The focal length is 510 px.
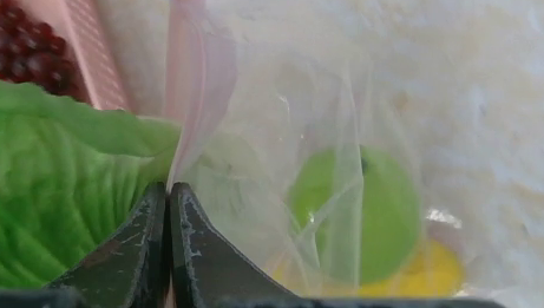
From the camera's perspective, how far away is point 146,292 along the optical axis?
0.08 m

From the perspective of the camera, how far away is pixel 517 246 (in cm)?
37.1

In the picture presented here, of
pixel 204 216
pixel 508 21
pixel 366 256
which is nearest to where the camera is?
pixel 204 216

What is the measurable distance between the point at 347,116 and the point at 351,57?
0.161 ft

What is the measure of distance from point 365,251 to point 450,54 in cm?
15.9

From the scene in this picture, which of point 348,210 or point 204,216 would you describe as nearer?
point 204,216

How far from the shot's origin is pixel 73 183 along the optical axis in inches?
4.84

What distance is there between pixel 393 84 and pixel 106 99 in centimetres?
22.3

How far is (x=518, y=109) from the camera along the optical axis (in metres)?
0.38

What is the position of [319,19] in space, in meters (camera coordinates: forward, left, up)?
(0.427, -0.037, 0.111)

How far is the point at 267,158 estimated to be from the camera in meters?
0.41

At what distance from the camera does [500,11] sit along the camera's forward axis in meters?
0.40

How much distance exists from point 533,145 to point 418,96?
0.264 feet

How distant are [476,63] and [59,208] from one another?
1.139 feet

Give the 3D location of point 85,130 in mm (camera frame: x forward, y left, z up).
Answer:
(130, 50, 6)

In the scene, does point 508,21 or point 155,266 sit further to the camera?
point 508,21

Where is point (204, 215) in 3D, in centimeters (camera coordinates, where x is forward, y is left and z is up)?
(11.6, 1.6, -1.4)

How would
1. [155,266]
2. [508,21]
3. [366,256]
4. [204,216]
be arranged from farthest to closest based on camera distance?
[508,21] > [366,256] > [204,216] > [155,266]

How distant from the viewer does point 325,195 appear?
0.38 meters

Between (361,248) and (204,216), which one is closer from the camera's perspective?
(204,216)

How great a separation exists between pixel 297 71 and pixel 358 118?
2.43 inches

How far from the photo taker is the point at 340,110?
0.41 m

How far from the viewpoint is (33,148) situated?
11.8 centimetres
